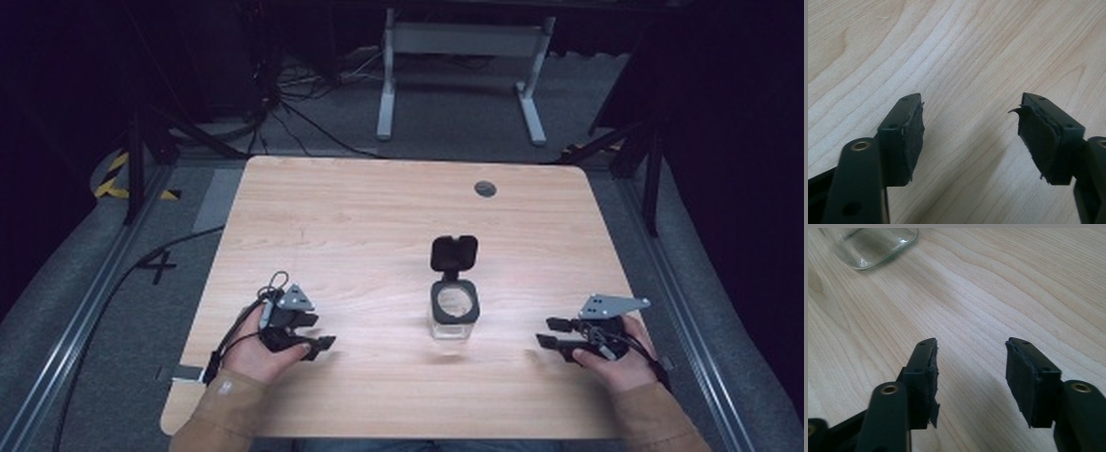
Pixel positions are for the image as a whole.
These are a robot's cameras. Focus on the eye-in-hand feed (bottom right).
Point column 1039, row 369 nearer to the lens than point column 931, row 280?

yes

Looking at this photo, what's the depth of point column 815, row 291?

6.6 inches

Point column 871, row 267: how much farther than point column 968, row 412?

2.5 inches

